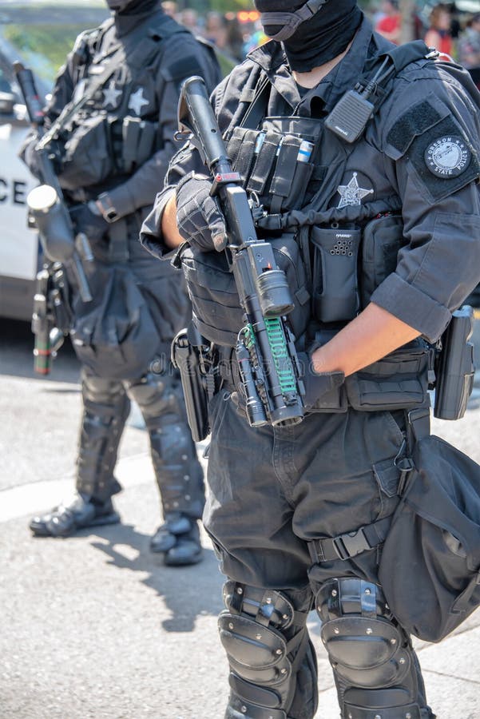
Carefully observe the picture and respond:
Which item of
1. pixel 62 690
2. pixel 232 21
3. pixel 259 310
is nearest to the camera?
pixel 259 310

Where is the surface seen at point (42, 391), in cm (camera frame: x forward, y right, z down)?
(1211, -119, 20)

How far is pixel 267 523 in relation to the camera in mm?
4561

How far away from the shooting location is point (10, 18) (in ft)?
45.1

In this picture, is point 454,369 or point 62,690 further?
point 62,690

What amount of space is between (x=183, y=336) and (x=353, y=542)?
3.68 ft

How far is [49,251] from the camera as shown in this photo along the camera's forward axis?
25.4ft

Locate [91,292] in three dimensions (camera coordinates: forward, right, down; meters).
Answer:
(8.13, -0.60, -0.27)

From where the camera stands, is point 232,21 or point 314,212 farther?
point 232,21

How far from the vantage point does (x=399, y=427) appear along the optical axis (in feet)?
14.6

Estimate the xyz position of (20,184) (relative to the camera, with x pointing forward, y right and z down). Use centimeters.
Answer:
(1187, -130, -104)

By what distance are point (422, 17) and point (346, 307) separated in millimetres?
23957

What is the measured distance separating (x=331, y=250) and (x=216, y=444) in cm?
67

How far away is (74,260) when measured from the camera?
7.86 metres

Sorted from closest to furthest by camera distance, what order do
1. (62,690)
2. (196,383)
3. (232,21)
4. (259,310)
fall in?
(259,310), (196,383), (62,690), (232,21)

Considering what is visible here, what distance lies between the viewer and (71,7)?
1459 centimetres

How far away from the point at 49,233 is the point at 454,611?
12.2 ft

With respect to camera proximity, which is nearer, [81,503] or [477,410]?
[81,503]

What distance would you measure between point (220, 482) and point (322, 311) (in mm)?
566

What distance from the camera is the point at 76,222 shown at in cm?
799

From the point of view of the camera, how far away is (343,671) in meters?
4.44

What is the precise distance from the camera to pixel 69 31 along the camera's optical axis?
13870mm

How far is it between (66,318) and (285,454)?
407 centimetres
